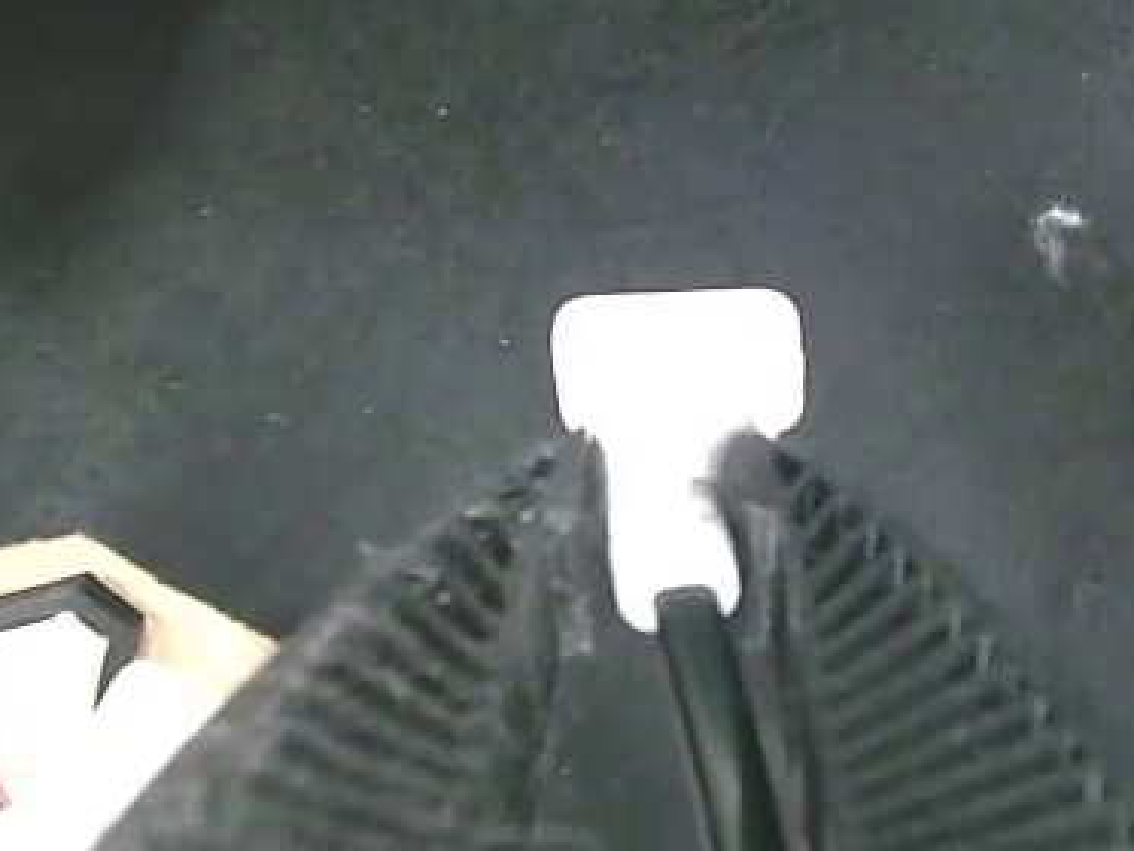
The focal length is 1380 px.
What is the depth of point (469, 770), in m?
0.091
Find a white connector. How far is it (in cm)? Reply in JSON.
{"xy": [679, 372], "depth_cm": 13.8}
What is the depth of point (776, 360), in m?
0.139
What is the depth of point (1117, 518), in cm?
26.8
